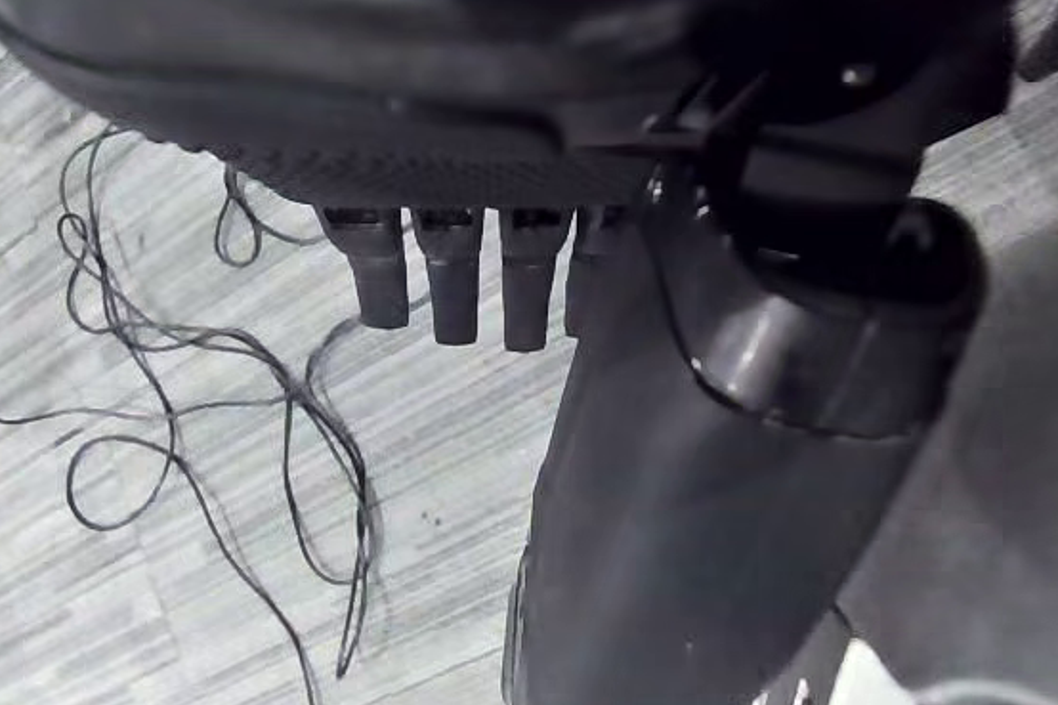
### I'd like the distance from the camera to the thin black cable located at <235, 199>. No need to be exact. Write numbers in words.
seventy-five centimetres

